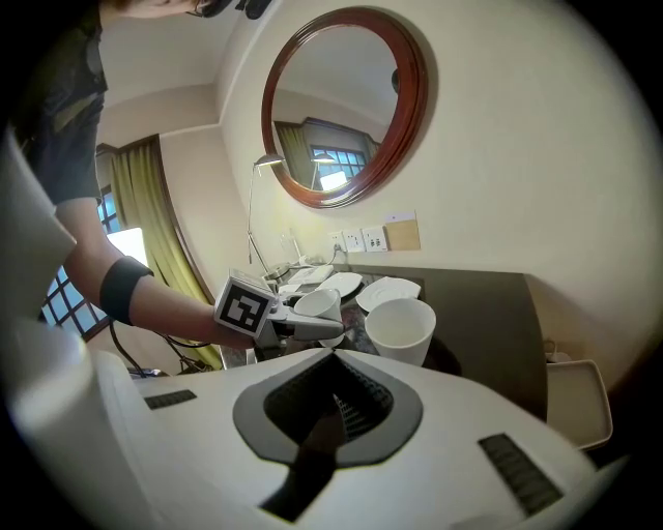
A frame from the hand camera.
[request] Check whether the distance from the camera to the spot at pixel (x=383, y=212) exceeds 800 mm. Return JSON.
[reply] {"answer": false}
[request] Range to the spot at pixel (x=282, y=127)? Use millimeters. Return JSON.
[reply] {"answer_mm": 562}
[request] Please tell me whether the spot at pixel (x=391, y=129) or the spot at pixel (x=197, y=225) is farther from the camera. Return JSON.
[reply] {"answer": "spot at pixel (x=197, y=225)"}
[request] is the spot at pixel (x=203, y=162) more distant from the lens than the spot at pixel (x=402, y=303)
Return JSON.
[reply] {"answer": true}
[request] Can you measure the spot at pixel (x=402, y=303) to the spot at pixel (x=383, y=212)? Use millimeters. Return JSON.
[reply] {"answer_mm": 351}
